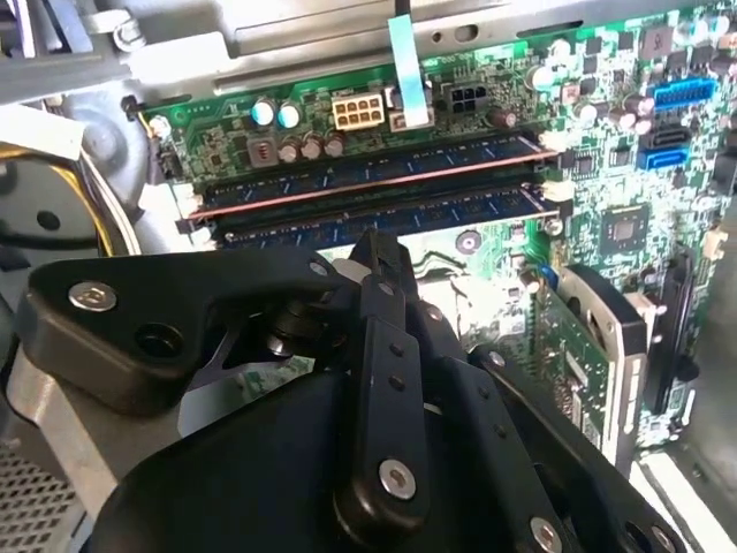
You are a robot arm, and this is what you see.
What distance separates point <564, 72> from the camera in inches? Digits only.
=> 6.9
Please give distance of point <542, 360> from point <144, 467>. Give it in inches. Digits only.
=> 8.2
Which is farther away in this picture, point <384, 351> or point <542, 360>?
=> point <542, 360>
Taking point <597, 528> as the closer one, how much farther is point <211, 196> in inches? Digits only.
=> 4.0
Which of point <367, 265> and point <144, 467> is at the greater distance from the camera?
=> point <367, 265>
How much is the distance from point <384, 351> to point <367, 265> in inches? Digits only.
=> 2.0
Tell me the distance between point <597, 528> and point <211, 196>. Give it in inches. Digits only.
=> 6.4
